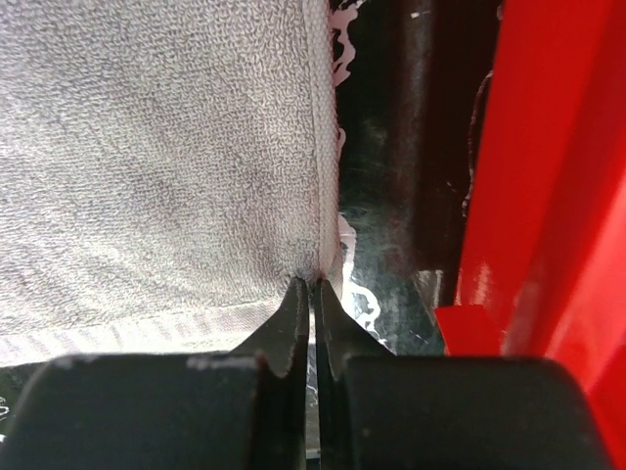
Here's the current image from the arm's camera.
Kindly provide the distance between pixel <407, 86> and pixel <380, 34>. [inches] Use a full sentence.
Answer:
The estimated distance from pixel <380, 34> to pixel <407, 86> is 0.7 inches.
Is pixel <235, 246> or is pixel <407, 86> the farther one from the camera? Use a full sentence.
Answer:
Of pixel <235, 246> and pixel <407, 86>, the more remote from the camera is pixel <235, 246>.
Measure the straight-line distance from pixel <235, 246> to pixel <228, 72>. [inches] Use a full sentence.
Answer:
The direct distance between pixel <235, 246> and pixel <228, 72> works out to 2.4 inches.
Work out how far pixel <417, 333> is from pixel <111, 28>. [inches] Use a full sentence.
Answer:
In the real scene, pixel <417, 333> and pixel <111, 28> are separated by 6.5 inches, point to point.
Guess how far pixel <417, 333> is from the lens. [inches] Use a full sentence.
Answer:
The depth at pixel <417, 333> is 7.1 inches.
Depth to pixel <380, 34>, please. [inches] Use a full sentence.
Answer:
Measured from the camera, pixel <380, 34> is 4.2 inches away.
